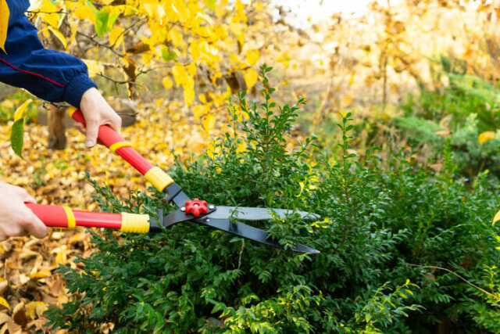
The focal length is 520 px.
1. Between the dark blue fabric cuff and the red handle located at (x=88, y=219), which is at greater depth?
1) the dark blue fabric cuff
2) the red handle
1)
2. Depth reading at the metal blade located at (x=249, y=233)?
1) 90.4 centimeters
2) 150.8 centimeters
1)
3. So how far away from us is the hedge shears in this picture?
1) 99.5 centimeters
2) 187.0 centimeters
1)
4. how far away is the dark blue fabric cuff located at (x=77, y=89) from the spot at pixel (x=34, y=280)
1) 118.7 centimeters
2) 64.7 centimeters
2)
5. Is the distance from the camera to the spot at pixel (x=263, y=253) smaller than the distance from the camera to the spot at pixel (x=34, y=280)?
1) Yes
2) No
1)
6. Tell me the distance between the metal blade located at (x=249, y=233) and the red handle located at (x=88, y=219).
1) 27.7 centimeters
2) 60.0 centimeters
1)
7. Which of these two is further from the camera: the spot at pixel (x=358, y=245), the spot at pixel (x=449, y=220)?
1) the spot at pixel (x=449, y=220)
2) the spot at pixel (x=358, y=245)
1)
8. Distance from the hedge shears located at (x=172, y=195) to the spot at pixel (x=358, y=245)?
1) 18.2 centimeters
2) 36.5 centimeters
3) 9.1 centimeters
2)
